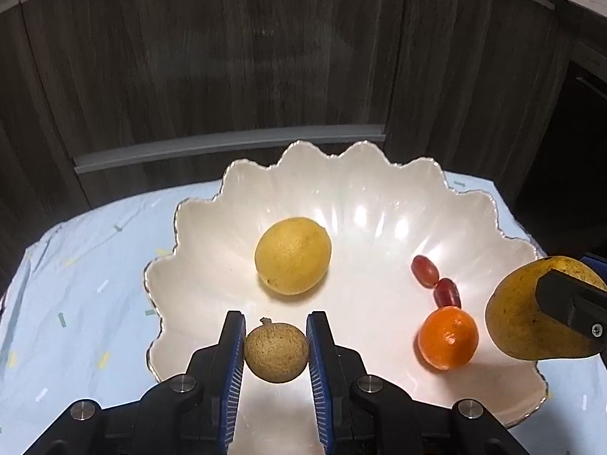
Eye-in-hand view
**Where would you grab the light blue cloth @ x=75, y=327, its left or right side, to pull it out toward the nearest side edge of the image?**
left

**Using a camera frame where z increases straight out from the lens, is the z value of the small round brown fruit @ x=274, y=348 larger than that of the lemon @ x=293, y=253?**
no

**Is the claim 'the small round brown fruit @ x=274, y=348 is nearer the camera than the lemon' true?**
yes

